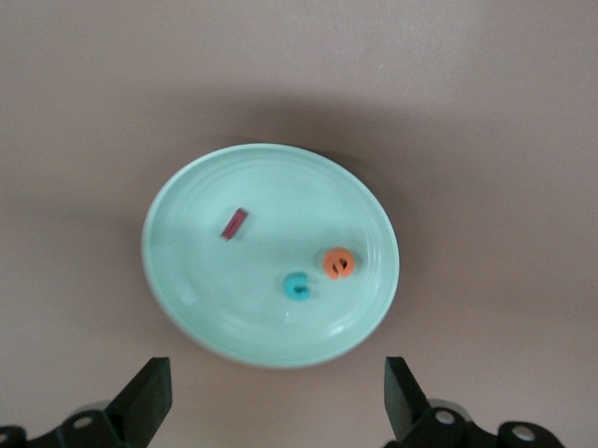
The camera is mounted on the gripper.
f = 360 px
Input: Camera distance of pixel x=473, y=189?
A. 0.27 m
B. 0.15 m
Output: A
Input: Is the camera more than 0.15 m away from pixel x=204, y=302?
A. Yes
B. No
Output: A
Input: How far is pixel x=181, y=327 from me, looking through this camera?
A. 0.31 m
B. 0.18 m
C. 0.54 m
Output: A
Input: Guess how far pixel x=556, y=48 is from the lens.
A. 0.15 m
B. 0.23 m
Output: B
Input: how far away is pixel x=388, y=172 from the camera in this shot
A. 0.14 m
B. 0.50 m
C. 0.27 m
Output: C
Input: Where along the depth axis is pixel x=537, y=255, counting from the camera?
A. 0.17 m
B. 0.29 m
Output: B
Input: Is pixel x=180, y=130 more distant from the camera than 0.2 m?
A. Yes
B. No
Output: A
